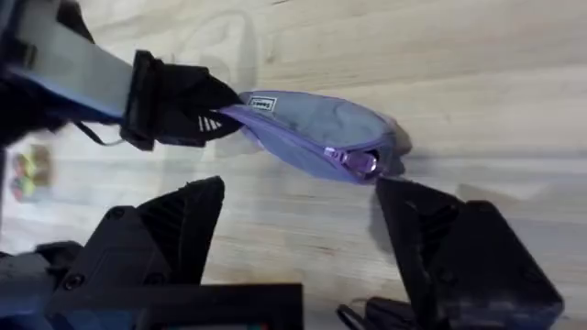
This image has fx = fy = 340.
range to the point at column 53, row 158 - 0.744 m.
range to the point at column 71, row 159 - 0.709 m.
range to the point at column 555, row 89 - 0.314 m.
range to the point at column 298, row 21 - 0.461 m.
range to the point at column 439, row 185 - 0.354 m.
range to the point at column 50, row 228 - 0.723 m.
